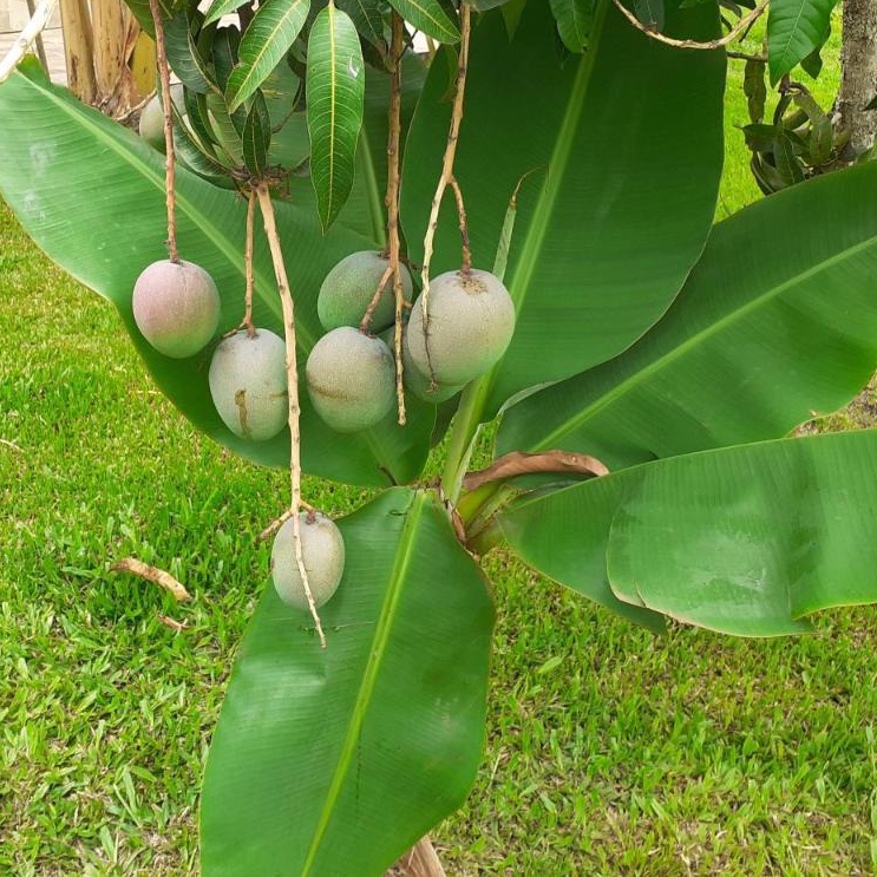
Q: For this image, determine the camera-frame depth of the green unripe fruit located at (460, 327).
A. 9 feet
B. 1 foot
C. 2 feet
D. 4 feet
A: D. 4 feet
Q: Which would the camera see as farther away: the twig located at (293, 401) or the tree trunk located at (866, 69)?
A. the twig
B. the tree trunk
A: B. the tree trunk
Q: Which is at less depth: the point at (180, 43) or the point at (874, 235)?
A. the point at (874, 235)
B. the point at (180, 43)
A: B. the point at (180, 43)
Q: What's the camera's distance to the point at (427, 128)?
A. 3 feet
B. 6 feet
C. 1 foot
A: B. 6 feet
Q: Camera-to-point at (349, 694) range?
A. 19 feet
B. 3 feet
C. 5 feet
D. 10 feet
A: C. 5 feet
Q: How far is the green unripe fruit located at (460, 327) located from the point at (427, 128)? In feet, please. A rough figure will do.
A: 2 feet.
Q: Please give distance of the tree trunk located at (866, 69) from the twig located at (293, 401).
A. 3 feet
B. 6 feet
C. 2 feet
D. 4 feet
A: B. 6 feet
